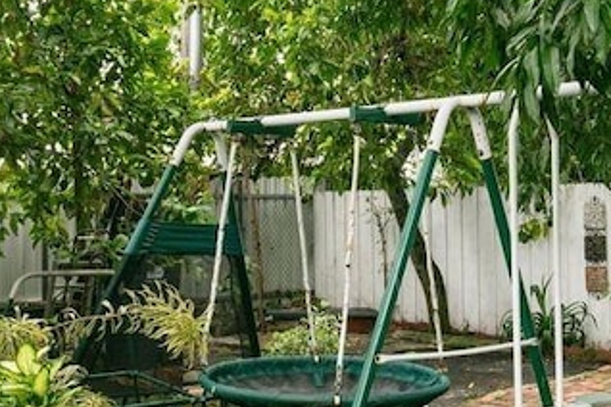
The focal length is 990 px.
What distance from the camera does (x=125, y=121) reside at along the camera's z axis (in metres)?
5.20

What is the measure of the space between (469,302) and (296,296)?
240 cm

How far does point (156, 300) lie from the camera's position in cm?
420

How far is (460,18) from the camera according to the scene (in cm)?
289

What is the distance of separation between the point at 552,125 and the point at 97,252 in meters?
3.66

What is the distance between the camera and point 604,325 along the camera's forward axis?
26.5 feet

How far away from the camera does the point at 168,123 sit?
553 centimetres

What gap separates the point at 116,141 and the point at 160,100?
0.63 meters

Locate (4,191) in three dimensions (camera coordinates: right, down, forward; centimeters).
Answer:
(-156, -6, 527)

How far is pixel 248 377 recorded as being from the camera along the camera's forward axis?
178 inches

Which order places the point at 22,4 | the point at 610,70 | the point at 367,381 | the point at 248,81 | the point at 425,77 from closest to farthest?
the point at 610,70, the point at 367,381, the point at 22,4, the point at 425,77, the point at 248,81

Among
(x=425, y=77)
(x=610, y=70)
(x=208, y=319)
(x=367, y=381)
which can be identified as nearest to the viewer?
(x=610, y=70)

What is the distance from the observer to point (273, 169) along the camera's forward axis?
10743mm

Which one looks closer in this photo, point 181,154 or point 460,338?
point 181,154

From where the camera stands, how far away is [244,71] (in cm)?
865

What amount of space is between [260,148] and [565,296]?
324 centimetres

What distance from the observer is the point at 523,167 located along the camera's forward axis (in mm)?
6317

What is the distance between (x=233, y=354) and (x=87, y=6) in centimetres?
400

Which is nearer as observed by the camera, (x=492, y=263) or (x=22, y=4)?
(x=22, y=4)

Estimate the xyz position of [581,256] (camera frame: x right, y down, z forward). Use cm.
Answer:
(233, 45, 823)

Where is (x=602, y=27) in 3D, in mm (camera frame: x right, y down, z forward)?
(676, -400, 2227)

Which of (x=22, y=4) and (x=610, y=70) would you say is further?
(x=22, y=4)

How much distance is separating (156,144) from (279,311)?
5000 mm
